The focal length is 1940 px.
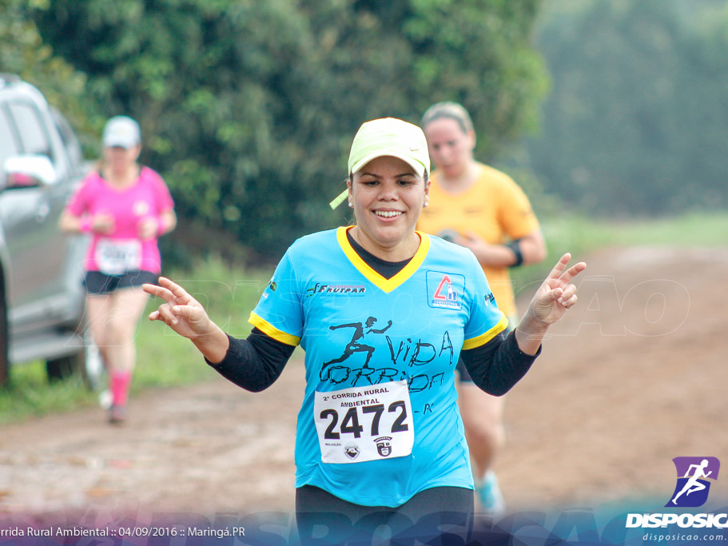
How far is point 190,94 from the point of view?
26.7 metres

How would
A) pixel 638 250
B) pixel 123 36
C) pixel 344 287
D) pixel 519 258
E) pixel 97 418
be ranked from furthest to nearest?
pixel 638 250 → pixel 123 36 → pixel 97 418 → pixel 519 258 → pixel 344 287

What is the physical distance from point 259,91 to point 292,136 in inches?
56.7

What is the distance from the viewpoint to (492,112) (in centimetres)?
3132

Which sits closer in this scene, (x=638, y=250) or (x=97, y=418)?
(x=97, y=418)

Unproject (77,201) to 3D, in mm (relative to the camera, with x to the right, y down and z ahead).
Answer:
(-2151, -533, 14562)

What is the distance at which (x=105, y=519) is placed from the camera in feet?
25.2

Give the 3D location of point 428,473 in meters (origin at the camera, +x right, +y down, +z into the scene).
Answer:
(0.19, 0.60, 5.84)

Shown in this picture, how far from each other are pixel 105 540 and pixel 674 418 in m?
11.6

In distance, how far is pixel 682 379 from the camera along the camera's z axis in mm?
20566

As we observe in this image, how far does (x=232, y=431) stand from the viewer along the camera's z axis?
51.6 ft

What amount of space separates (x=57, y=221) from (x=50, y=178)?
2.45 m

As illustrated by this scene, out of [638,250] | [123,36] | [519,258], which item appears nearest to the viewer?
[519,258]

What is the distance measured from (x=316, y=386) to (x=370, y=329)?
11.6 inches

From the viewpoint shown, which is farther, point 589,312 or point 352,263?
point 589,312

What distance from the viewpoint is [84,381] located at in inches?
690

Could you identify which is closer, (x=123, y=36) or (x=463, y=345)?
(x=463, y=345)

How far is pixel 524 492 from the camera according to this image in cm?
1272

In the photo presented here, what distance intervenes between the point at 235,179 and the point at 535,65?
22.3 feet

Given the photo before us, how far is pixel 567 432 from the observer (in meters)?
16.5

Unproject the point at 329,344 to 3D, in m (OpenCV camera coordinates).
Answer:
(-0.10, 0.21, 5.72)

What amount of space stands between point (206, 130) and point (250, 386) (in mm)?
21241

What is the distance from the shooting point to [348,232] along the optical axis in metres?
6.08
